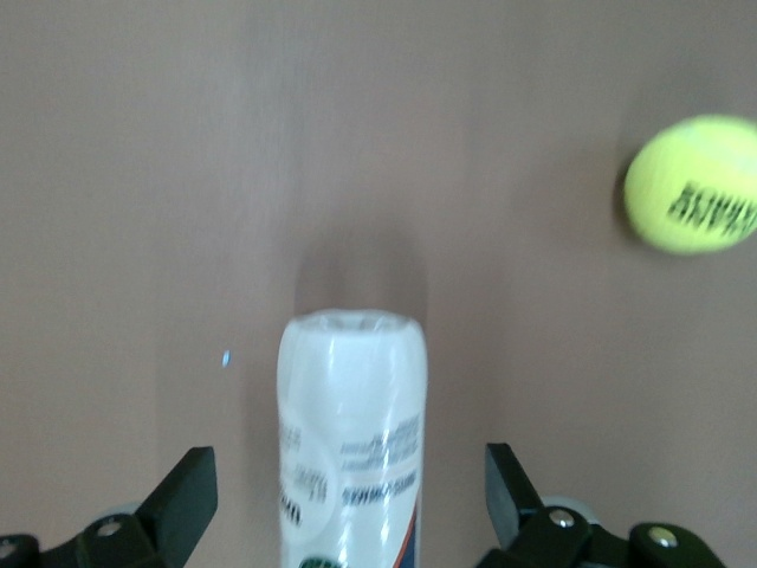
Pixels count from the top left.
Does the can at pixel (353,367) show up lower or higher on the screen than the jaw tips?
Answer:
higher
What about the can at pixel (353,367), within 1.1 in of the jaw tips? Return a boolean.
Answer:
false
